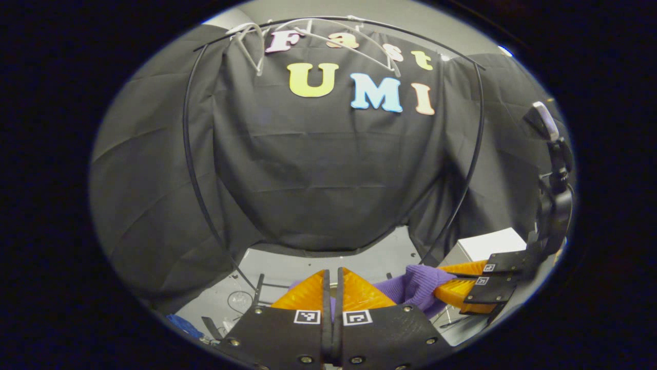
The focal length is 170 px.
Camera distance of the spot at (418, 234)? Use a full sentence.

From where the picture was taken, the spot at (418, 234) is about 1.170 metres away.

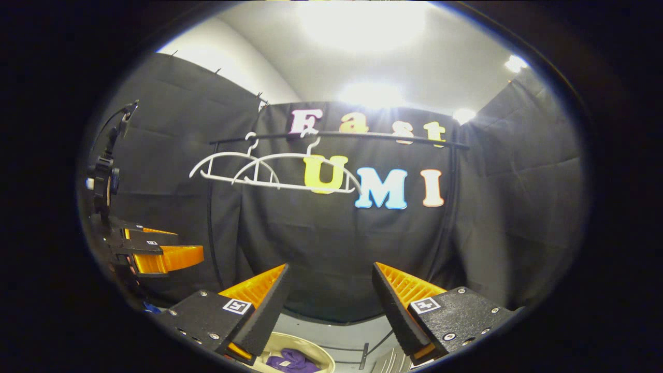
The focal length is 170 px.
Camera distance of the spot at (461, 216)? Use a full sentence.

From where the picture was taken, the spot at (461, 216) is about 0.829 metres away.

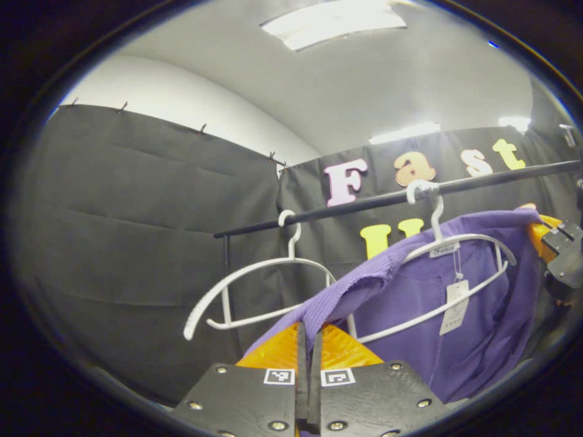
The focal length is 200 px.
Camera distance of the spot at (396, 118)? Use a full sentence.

From where the picture was taken, the spot at (396, 118) is about 2.107 metres away.

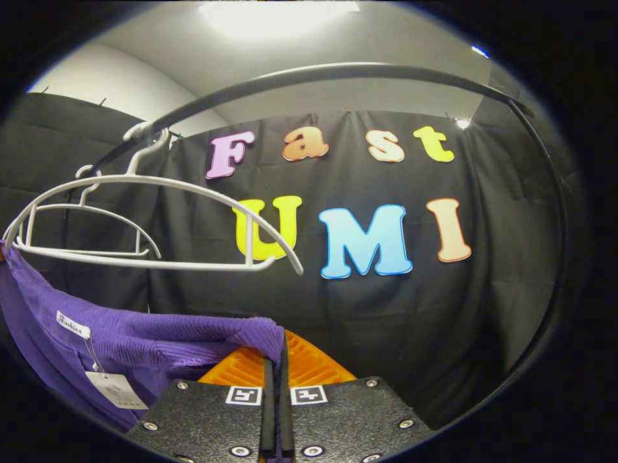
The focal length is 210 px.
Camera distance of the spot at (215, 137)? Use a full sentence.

From where the picture was taken, the spot at (215, 137) is about 1.038 metres away.

